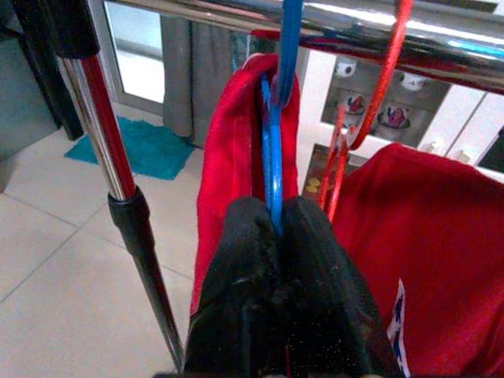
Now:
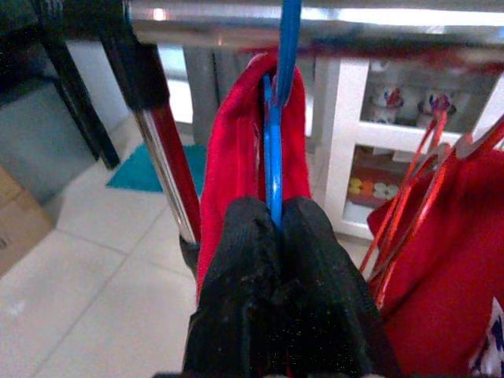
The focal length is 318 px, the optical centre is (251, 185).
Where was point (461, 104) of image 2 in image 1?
[415, 119]
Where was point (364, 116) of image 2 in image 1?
[325, 118]
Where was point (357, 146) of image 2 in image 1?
[316, 145]
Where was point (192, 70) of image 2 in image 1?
[168, 49]
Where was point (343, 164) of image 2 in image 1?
[302, 161]
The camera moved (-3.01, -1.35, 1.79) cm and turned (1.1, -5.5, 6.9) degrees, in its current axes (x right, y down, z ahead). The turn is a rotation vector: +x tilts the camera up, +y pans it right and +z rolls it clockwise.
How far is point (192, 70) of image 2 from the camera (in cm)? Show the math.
Same point in image 1: (168, 49)
Lens distortion: small
With the camera's turn undone = (168, 49) rotated by (-1.1, 5.5, -6.9) degrees = (186, 68)
Disparity in x = 186 - 192 = -6 px, too small to triangulate
Depth ≈ 107.4 cm
